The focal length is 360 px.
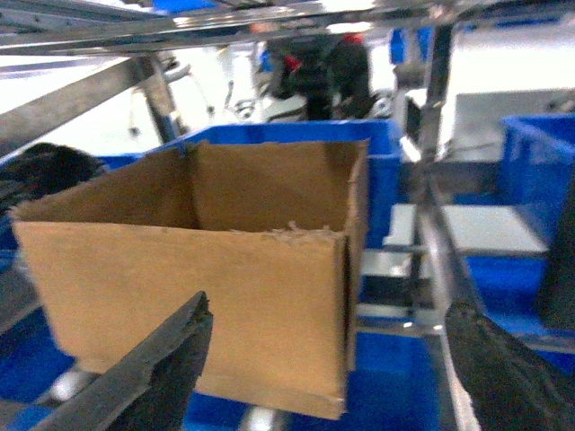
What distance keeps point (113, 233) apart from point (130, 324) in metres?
0.103

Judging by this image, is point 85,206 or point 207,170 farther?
point 207,170

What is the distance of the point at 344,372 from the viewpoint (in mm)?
319

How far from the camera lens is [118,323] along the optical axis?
360 millimetres

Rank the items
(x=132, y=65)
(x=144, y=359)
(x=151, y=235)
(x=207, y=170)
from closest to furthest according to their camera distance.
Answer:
(x=144, y=359) < (x=151, y=235) < (x=207, y=170) < (x=132, y=65)

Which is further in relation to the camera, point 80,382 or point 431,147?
point 431,147

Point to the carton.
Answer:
(193, 287)

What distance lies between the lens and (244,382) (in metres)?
0.352

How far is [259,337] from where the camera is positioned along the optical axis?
31.6 centimetres

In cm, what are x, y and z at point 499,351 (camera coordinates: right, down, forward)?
(4.4, 2.8, 7.7)

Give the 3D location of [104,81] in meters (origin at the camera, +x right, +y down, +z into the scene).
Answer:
(-0.417, -0.313, 0.801)

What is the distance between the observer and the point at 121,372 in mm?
68

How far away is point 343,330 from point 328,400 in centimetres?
8.7

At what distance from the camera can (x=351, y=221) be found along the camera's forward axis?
0.294 metres

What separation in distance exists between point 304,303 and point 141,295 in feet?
0.513

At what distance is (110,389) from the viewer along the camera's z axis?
0.212ft

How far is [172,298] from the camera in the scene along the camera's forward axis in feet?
1.066

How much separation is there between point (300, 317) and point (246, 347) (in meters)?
0.069
